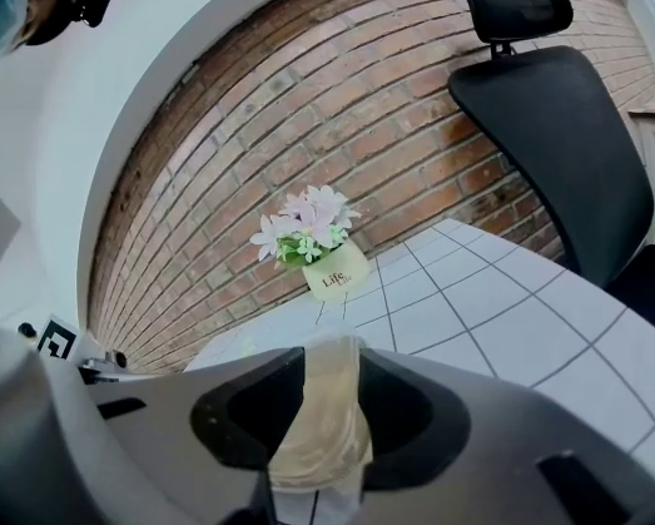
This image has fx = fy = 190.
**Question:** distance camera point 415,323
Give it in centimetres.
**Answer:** 18.5

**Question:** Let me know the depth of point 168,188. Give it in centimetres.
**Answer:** 45.9

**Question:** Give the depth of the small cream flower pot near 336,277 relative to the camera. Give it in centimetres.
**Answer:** 33.1

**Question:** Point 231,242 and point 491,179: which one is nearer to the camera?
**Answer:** point 491,179

